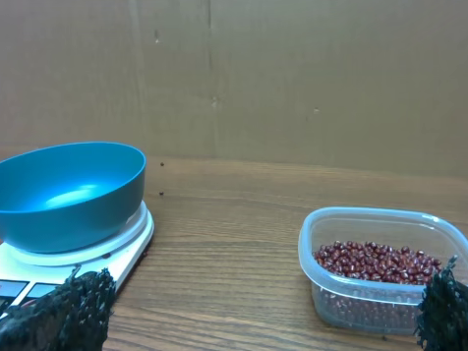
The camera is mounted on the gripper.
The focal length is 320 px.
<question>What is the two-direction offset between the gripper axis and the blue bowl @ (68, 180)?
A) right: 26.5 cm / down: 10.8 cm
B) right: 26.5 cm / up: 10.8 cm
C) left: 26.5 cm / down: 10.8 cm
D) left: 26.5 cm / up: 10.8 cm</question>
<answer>C)</answer>
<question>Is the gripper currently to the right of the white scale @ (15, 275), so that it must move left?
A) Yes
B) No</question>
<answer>A)</answer>
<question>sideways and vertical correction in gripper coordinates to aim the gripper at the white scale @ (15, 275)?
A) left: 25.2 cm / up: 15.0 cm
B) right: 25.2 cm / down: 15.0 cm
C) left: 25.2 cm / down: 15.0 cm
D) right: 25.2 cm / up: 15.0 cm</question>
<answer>C)</answer>
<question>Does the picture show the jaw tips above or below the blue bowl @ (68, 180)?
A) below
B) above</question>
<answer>A)</answer>
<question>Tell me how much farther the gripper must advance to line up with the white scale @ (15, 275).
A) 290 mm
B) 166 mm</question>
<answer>B)</answer>
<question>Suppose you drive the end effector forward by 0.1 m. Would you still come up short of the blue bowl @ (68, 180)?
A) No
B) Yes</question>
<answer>B)</answer>
